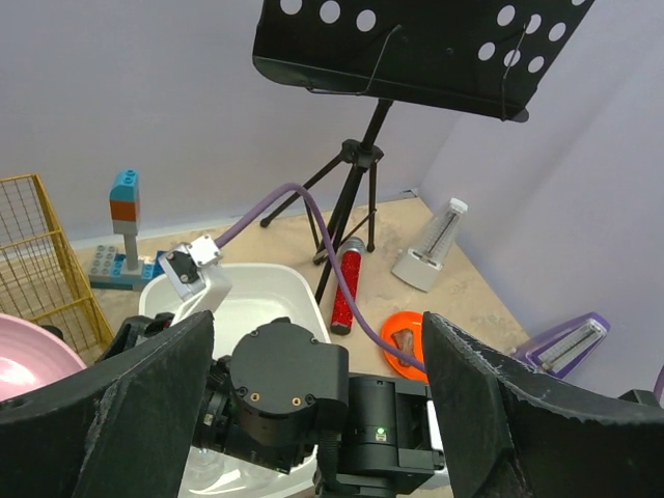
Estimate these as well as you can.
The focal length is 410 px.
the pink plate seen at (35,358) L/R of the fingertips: left
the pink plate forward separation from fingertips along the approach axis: 6.0 centimetres
